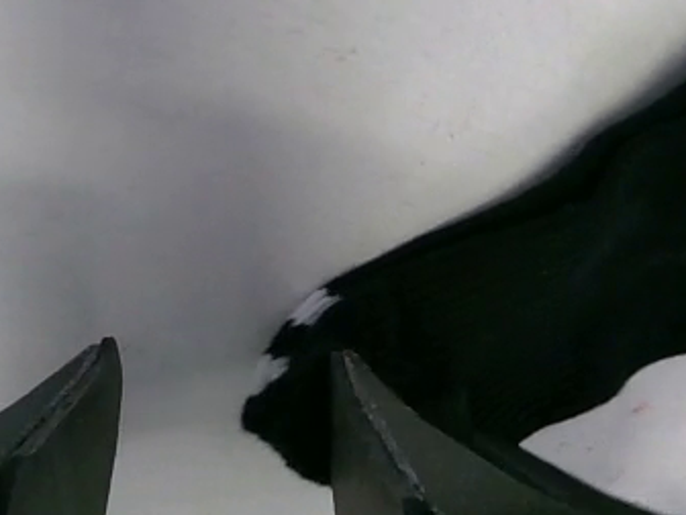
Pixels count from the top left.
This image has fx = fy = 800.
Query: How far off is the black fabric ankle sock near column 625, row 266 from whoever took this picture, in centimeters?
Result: About 20.5cm from the camera.
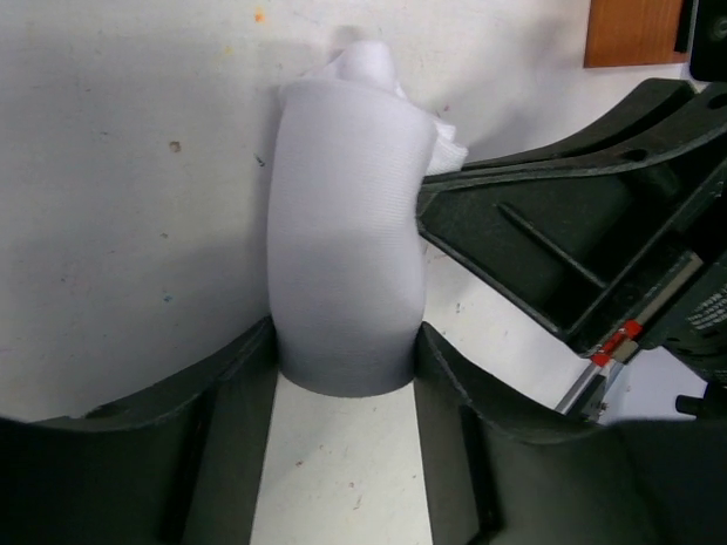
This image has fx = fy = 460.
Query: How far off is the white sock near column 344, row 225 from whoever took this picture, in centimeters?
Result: About 12.7cm from the camera.
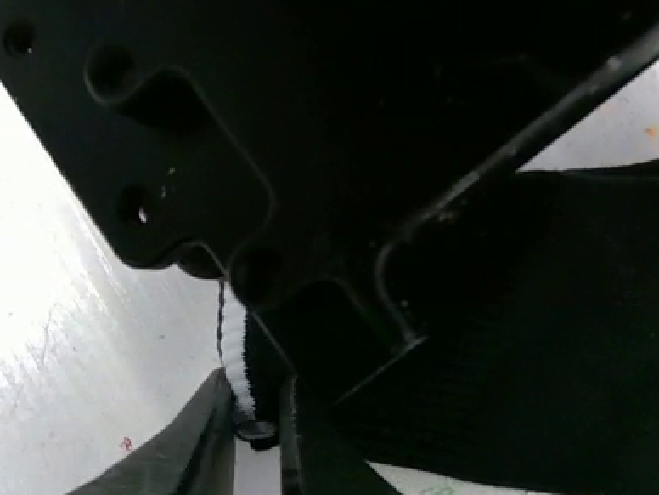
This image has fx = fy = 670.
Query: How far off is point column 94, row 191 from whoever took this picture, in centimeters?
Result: About 5.8cm from the camera.
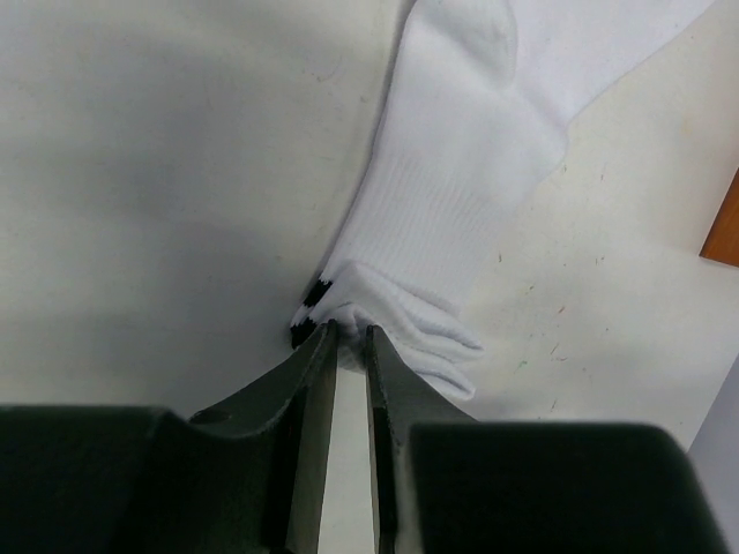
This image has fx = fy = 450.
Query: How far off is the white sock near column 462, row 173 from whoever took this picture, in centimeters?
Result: About 17.3cm from the camera.
